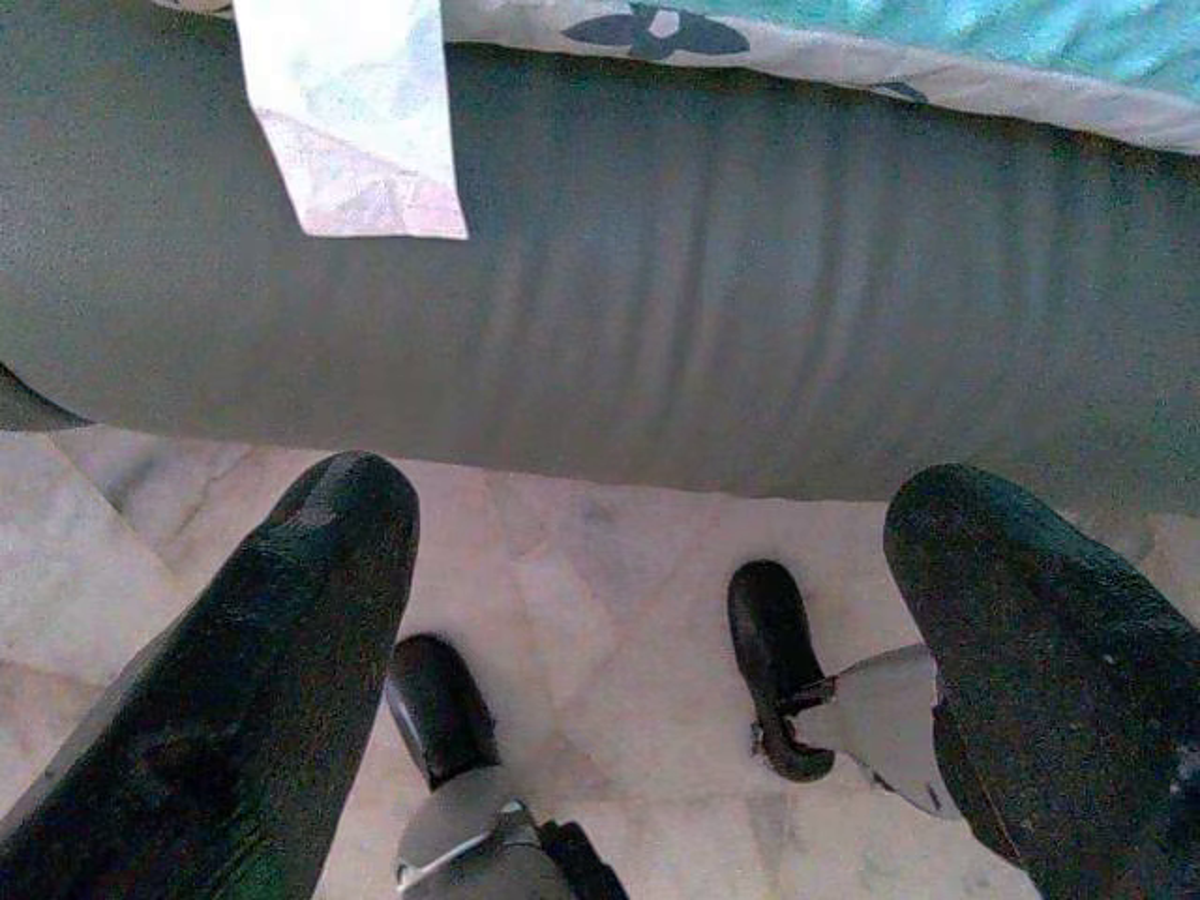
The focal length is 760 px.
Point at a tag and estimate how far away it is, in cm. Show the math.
Position in the image: (359, 113)
Edge pixels: (262, 130), (448, 108)
Size in pixels = sqrt((448 - 262)**2 + (130 - 108)**2) = 187 px
Actual size ~ 4.3 cm
Depth = focal length * actual size / size in pixels = 760 * 4.3 / 187 = 17.5 cm
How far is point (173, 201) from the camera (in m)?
0.21
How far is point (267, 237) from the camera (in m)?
0.21
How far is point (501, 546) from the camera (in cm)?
66.4
